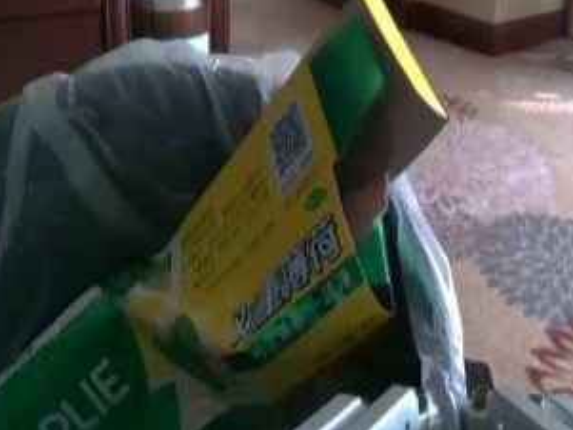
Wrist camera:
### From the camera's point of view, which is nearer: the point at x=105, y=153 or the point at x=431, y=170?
The point at x=105, y=153, by the look of it.

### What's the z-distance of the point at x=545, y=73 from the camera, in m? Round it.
2.2 metres or so.

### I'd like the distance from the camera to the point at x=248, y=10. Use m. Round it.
It's 2.6 metres away.

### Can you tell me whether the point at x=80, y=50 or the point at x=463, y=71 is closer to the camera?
I'd say the point at x=80, y=50.

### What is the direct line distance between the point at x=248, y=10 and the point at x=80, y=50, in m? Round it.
approx 1.4 metres

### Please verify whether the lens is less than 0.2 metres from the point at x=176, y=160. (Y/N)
N.

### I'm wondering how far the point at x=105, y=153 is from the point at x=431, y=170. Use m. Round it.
My estimate is 1.3 metres.

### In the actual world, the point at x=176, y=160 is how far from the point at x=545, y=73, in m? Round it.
Best guess: 2.2 metres.

